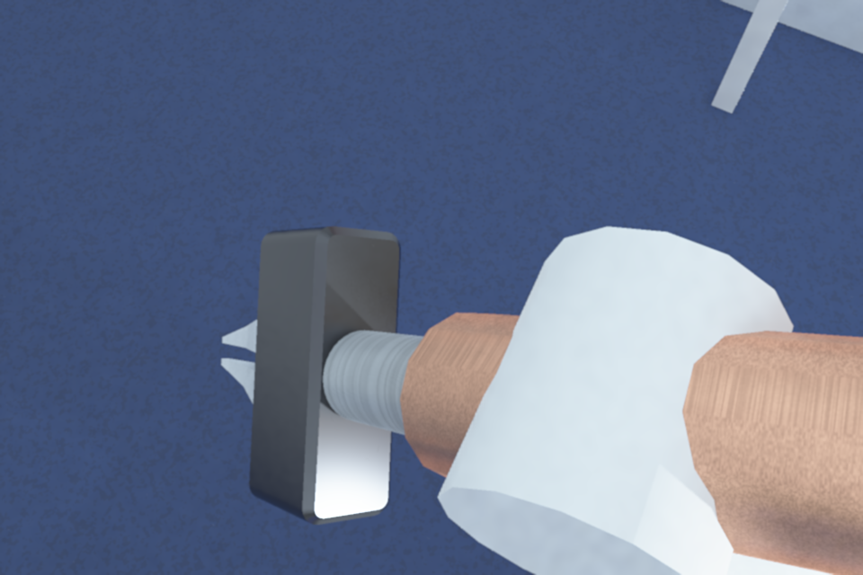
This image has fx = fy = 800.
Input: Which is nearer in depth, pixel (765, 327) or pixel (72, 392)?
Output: pixel (765, 327)
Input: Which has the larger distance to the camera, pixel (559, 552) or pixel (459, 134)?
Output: pixel (459, 134)
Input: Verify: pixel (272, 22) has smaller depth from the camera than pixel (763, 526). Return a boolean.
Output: false
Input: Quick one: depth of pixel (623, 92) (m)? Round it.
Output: ~2.0 m
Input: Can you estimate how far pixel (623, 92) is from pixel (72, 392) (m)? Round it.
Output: ~1.4 m
